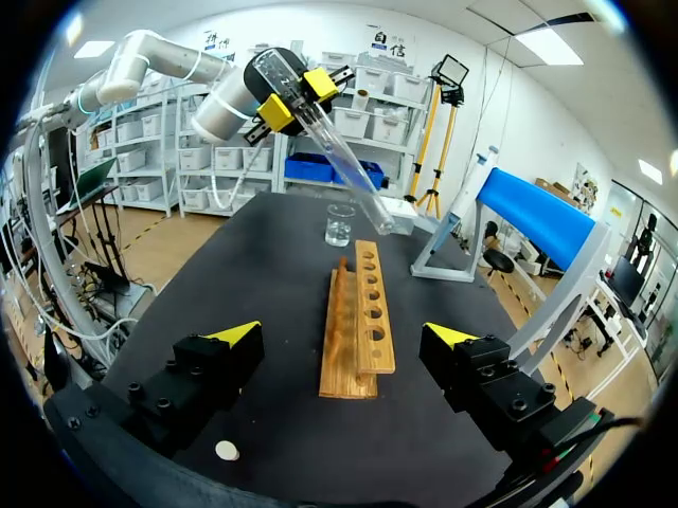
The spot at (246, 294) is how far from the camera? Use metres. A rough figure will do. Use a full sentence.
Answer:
From where the picture was taken, the spot at (246, 294) is about 0.35 m away.
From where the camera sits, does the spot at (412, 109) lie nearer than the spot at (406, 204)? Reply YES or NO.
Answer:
NO.
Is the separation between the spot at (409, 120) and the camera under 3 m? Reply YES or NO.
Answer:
YES.
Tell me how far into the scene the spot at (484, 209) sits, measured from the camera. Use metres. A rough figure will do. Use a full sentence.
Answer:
Seen from the camera, the spot at (484, 209) lies at a depth of 0.38 m.
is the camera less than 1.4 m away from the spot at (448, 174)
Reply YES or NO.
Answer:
NO.
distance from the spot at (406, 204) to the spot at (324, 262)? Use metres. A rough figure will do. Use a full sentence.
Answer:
The actual distance between the spot at (406, 204) and the spot at (324, 262) is close to 0.36 m.
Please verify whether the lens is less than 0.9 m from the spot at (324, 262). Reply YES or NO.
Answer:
YES.
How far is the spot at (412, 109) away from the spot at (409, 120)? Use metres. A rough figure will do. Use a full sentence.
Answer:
The real-world distance between the spot at (412, 109) and the spot at (409, 120) is approximately 0.12 m.
